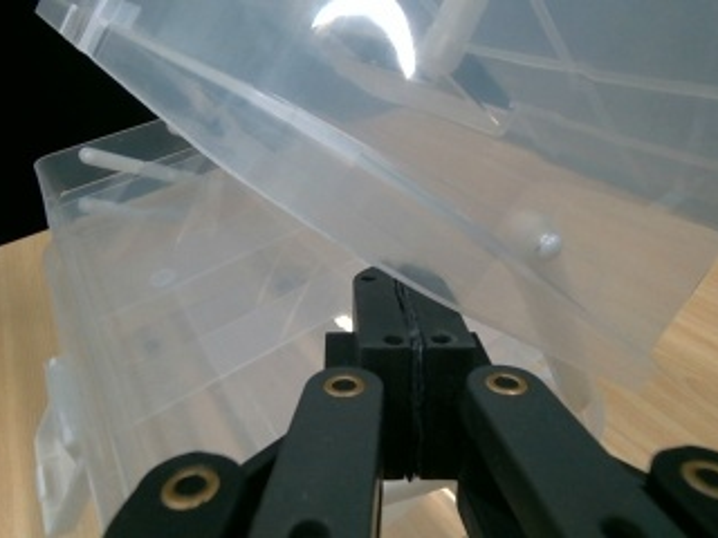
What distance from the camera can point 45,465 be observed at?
0.820 feet

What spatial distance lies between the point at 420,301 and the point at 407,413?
26 millimetres

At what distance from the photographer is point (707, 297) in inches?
14.69

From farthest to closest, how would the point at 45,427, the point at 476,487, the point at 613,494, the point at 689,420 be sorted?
the point at 689,420 > the point at 45,427 > the point at 476,487 > the point at 613,494

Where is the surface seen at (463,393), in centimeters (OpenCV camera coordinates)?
(1.6, 1.9, 7.4)

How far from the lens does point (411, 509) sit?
0.27m

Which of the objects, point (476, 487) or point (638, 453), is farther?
point (638, 453)

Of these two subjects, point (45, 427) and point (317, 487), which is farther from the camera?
point (45, 427)

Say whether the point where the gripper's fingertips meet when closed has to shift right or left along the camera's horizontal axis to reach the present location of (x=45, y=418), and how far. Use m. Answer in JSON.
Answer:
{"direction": "left", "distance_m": 0.180}

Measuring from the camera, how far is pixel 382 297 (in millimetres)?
105

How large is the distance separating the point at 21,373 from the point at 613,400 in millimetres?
437

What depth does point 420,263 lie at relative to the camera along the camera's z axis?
99mm

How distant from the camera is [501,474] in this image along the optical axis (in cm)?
6.2

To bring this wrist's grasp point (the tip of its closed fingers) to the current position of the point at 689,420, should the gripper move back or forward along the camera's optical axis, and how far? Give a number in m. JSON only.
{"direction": "forward", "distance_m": 0.181}

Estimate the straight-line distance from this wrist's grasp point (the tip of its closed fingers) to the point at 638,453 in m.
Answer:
0.25

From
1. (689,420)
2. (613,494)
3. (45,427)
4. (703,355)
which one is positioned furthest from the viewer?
(703,355)

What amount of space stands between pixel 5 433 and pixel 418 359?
1.234 feet

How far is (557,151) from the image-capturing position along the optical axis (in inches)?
5.12

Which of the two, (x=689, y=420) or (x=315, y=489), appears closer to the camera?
(x=315, y=489)

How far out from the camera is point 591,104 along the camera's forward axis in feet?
0.42

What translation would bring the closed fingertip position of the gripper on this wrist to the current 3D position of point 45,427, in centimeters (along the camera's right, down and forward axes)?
(-17.9, 8.0, 15.2)

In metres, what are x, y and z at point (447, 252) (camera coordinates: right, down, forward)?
(0.018, -0.003, 0.099)

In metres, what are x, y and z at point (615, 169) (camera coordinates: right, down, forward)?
(0.076, -0.029, 0.144)

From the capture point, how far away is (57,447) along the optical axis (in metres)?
0.26

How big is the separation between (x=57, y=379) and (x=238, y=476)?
22.5cm
